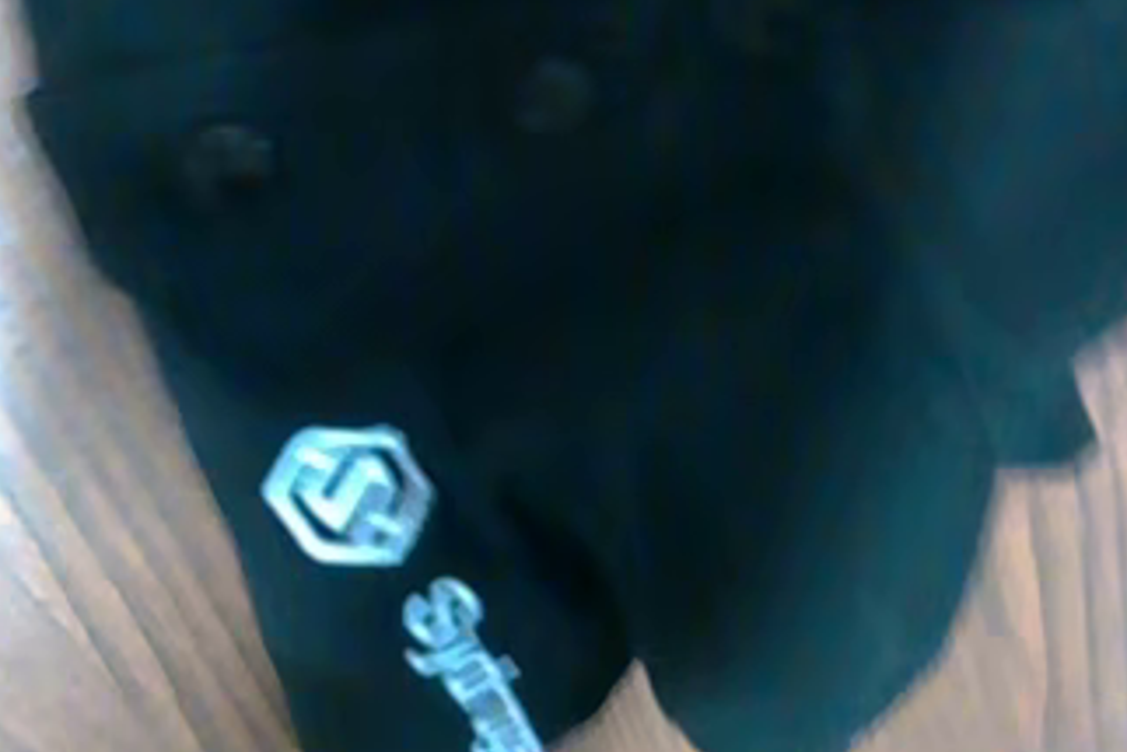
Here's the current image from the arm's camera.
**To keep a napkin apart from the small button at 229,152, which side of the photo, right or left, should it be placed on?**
Right

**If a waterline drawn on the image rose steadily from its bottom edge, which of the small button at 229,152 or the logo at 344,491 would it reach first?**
The logo

